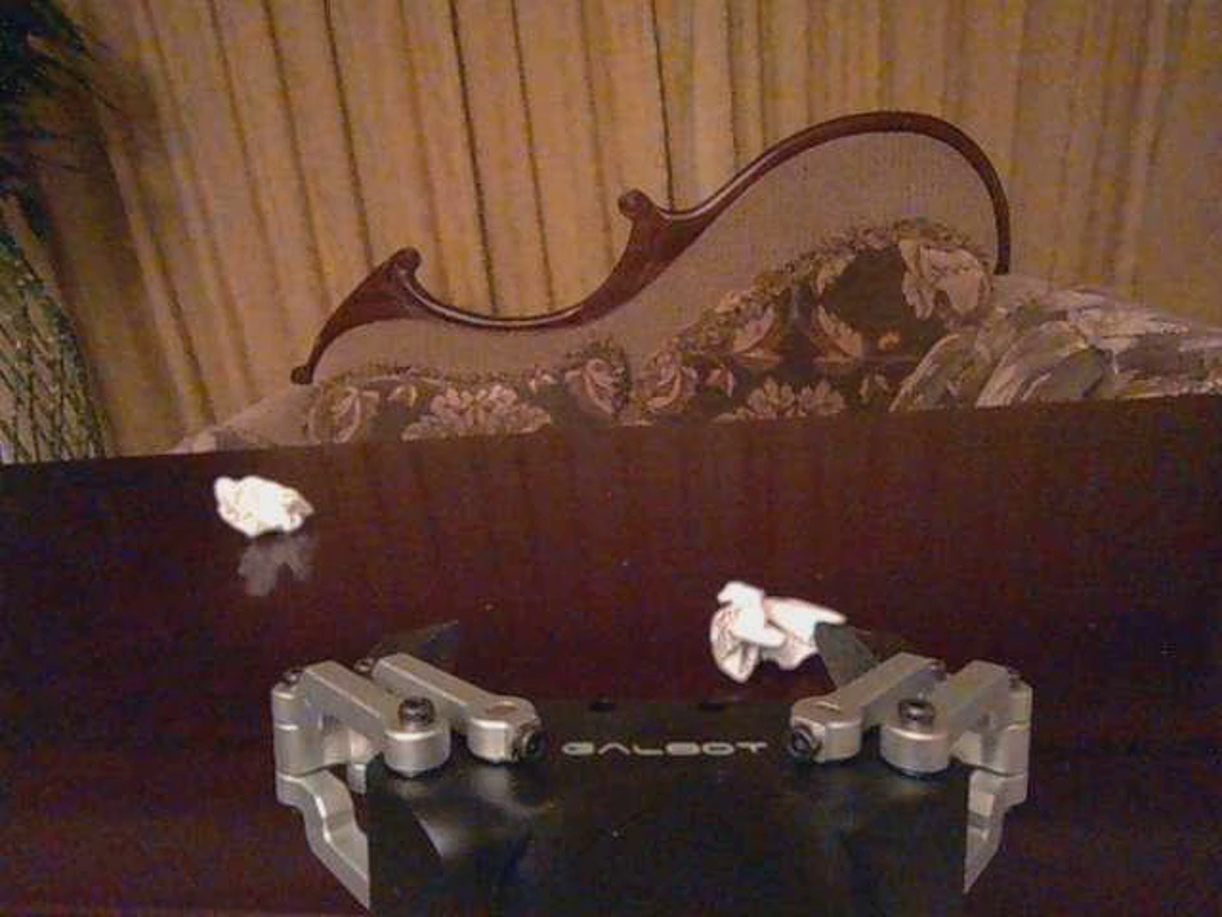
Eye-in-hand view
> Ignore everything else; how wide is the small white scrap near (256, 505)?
About 3.5cm, judging by the image.
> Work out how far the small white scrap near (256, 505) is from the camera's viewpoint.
Maybe 48.1cm.
